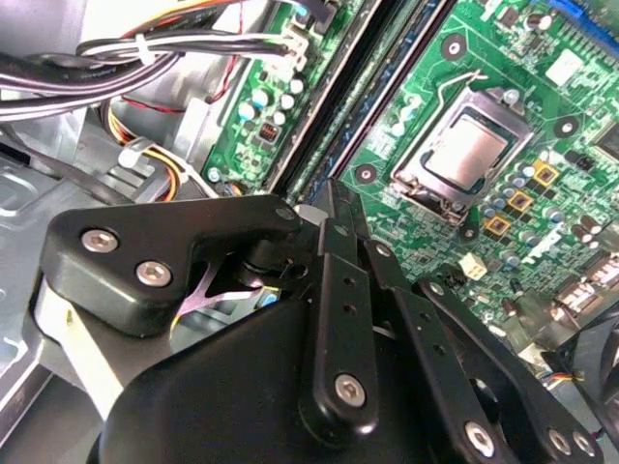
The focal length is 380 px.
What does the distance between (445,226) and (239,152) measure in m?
0.129

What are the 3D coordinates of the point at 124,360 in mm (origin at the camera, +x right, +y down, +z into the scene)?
(-33, 23, 68)

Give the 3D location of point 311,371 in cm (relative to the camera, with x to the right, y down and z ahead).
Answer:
(0.1, 2.5, 6.7)

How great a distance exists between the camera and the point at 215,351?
0.069 meters

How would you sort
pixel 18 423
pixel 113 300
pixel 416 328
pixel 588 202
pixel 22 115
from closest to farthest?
pixel 113 300, pixel 416 328, pixel 22 115, pixel 18 423, pixel 588 202

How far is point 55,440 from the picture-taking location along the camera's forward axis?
0.175 metres

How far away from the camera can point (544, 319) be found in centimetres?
23.7

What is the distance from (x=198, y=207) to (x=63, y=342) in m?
0.043

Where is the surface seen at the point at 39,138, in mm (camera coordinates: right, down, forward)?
(-118, -40, 166)

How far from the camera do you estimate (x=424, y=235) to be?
0.770ft

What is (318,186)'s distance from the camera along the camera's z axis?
21.6 centimetres

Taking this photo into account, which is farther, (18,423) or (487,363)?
(18,423)

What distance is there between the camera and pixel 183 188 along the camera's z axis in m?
0.234

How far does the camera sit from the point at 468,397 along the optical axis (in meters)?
0.076

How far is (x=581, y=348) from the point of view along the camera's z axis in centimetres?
19.8

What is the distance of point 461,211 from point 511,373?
0.140 m

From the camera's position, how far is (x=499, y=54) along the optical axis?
182 mm

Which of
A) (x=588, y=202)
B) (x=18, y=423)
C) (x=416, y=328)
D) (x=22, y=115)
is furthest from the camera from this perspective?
(x=588, y=202)

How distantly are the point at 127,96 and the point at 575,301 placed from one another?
30.4cm

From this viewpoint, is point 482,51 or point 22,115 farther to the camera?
point 482,51

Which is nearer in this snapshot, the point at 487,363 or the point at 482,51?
the point at 487,363

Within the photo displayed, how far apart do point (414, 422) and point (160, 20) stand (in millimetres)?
145

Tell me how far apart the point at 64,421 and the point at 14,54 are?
19.4 cm
